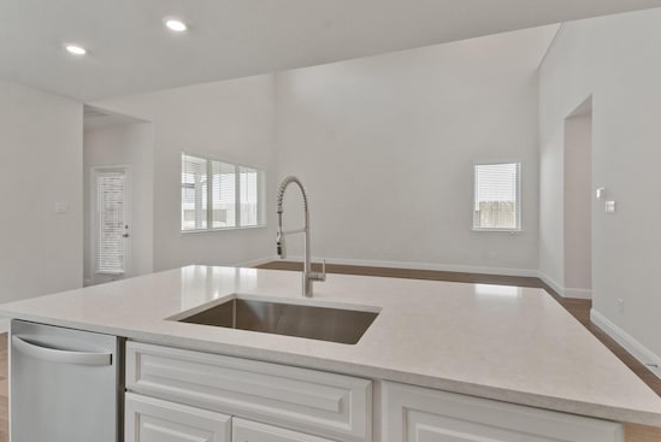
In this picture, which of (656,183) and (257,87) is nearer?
(656,183)

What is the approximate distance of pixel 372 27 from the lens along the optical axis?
2431 mm

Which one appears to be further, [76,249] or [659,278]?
[76,249]

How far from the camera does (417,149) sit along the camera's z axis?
7002 mm

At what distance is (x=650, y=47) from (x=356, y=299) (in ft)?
10.1

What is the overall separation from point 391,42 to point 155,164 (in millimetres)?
3937

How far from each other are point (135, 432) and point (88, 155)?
5756 mm

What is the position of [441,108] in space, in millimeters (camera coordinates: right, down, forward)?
(2198, -2222, 6824)

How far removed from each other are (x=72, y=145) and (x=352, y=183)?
4872 millimetres

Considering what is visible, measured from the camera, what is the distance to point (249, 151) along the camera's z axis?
23.6 ft

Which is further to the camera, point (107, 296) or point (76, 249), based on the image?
point (76, 249)

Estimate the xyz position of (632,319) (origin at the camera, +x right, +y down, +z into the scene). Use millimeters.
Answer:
(2521, 822, 2870)

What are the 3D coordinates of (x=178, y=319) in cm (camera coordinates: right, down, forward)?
(-52, 34, 119)

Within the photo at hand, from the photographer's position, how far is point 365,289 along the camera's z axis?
5.12ft

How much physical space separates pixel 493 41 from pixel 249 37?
5677mm

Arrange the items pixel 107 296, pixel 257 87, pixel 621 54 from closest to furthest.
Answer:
pixel 107 296
pixel 621 54
pixel 257 87

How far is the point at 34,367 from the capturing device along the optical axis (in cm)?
121

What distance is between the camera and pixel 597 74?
3.47 meters

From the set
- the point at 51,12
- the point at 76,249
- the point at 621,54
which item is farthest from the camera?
the point at 76,249

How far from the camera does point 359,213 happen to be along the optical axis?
7472 millimetres

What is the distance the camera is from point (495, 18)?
90.9 inches

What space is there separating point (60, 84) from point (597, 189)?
5.65 metres

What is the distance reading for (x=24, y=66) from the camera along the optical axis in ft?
10.5
